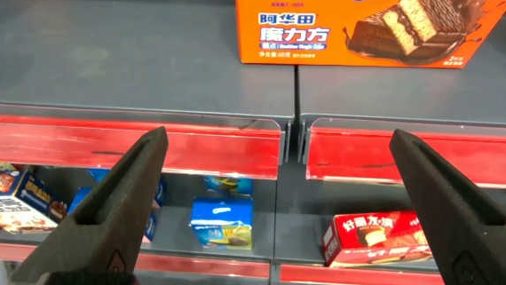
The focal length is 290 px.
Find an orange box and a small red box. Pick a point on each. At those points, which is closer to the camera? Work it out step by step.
Orange box: at (343, 26), depth ≈ 20.6 cm
Small red box: at (367, 238), depth ≈ 46.2 cm
Comparison: 20.6 < 46.2
Closer: orange box
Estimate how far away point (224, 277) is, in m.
0.572
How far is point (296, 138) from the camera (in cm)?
22.1
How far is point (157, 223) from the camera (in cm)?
58.0
